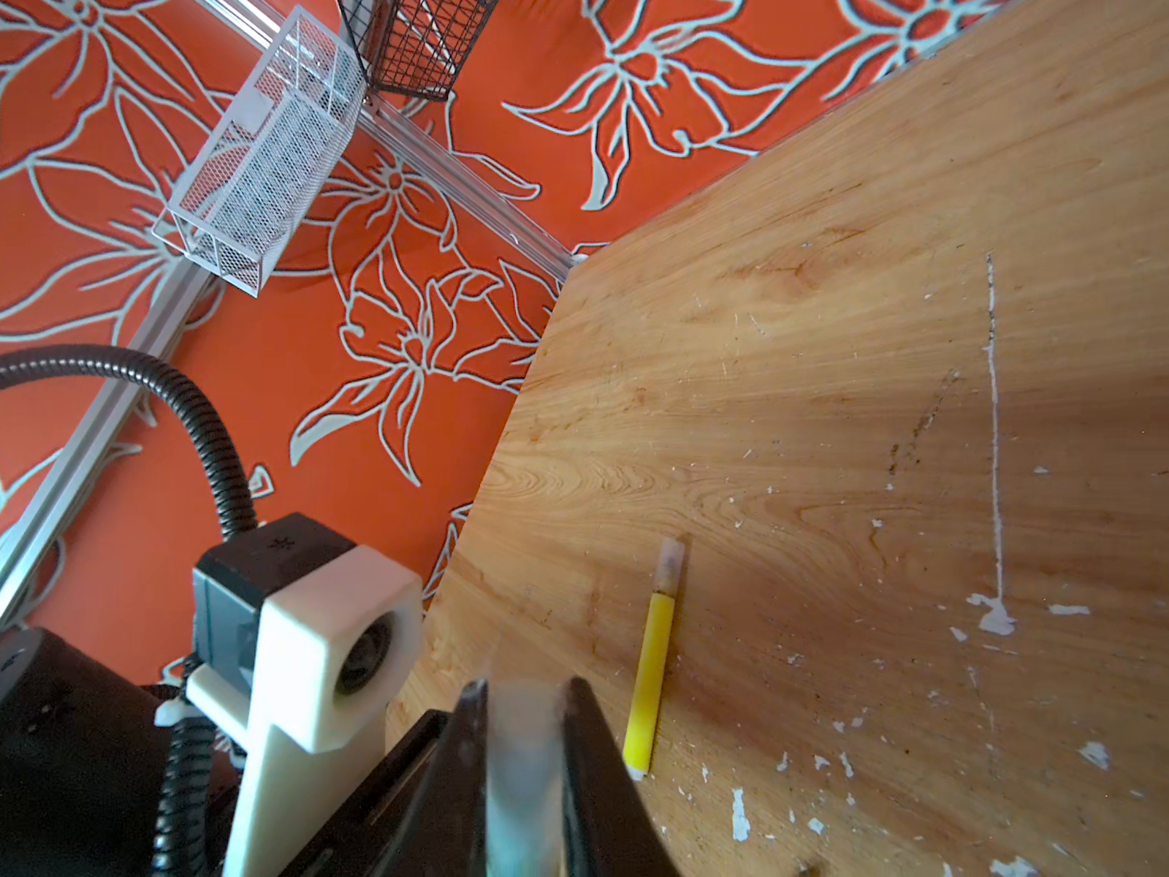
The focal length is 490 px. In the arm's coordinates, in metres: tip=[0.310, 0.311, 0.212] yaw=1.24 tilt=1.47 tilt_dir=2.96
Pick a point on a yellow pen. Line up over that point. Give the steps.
Yellow pen: pixel (638, 747)
Where the gripper would land: (995, 874)
Gap right in the image ≈ -0.137 m
Gap up in the image ≈ 0.078 m
Image right, in the arm's axes = (cos(yaw), sin(yaw)) = (cos(1.24), sin(1.24)) = (0.325, 0.946)
Image up, in the arm's axes = (-sin(yaw), cos(yaw)) = (-0.946, 0.325)
Move = gap right * image right + gap up * image up = -0.137 * (0.325, 0.946) + 0.078 * (-0.946, 0.325) = (-0.118, -0.104) m
Goal = tip + move = (0.310, 0.311) + (-0.118, -0.104) = (0.192, 0.207) m
Length of the move = sqrt((-0.118)^2 + (-0.104)^2) = 0.157 m
Lined up to begin with (within 0.02 m)? 0.157 >= 0.02, so no
